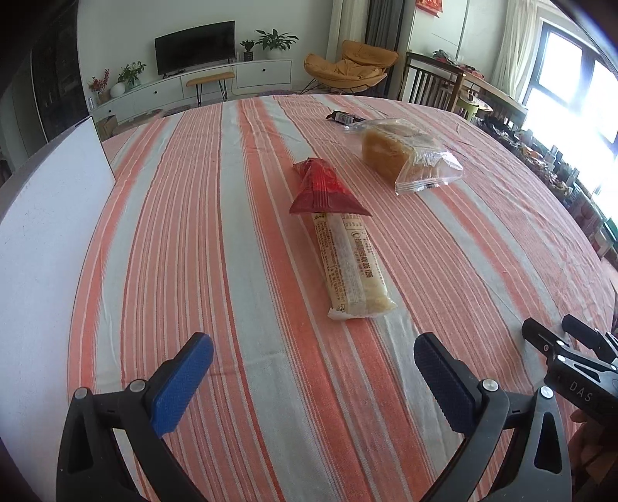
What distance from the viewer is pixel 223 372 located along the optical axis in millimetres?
116

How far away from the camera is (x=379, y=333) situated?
13.7 centimetres

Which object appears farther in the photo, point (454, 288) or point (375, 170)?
point (375, 170)

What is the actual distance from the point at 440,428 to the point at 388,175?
22.5cm

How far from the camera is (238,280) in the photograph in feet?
0.495

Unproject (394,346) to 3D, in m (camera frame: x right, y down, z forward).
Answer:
(0.050, 0.049, 0.132)

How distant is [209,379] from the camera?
11.2cm

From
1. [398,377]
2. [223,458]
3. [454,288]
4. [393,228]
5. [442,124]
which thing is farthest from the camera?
[442,124]

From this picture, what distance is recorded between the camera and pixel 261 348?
127mm

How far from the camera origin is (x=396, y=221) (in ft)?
0.647

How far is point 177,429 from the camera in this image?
3.61 inches

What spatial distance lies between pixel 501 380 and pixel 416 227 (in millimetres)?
148

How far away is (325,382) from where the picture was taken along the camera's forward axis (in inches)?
4.64

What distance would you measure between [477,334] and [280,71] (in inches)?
111.48

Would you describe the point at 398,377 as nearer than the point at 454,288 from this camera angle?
Yes

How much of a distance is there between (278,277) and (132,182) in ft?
0.749

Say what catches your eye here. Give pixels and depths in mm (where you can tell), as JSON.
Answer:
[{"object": "red snack packet", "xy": [322, 189], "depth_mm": 136}, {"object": "small dark wrapper", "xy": [345, 117], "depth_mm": 312}, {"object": "long cream snack packet", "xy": [353, 266], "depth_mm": 144}, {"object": "striped tablecloth", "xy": [231, 231], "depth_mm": 175}, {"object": "white board", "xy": [50, 231]}]

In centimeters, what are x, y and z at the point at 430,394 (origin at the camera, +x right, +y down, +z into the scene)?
(7.1, 7.7, 11.4)
